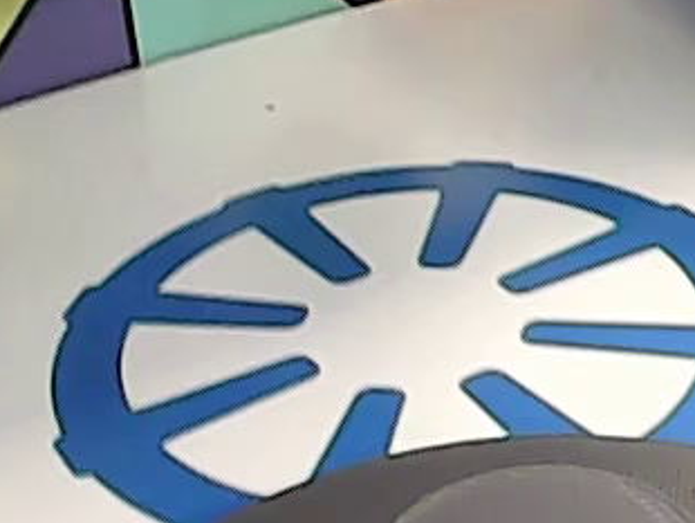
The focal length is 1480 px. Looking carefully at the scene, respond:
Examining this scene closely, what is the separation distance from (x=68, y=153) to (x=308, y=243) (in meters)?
0.06

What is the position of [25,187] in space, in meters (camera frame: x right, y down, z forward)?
(-0.057, -0.013, 0.266)

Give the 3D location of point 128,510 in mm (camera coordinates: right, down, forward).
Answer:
(-27, 30, 180)

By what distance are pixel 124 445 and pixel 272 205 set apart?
0.07m

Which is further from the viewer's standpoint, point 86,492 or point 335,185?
point 335,185

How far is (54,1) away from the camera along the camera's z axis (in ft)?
0.97

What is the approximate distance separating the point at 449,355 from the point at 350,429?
0.84 inches

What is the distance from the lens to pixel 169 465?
188 millimetres

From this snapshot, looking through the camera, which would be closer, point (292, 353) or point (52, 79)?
point (292, 353)

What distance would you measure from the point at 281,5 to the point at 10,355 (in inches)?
5.31

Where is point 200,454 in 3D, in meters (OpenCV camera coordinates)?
(-0.019, 0.025, 0.189)

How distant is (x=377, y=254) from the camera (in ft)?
0.76

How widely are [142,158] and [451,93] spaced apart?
6.2cm

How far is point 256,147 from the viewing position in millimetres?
274

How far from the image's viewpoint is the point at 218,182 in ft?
0.86

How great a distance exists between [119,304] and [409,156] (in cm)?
6.5

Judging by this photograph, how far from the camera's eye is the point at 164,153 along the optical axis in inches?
10.80

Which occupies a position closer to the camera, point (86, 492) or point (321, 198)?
point (86, 492)

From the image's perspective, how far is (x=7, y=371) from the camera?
212 millimetres

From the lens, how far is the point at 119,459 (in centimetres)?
19.0

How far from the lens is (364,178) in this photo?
0.26m
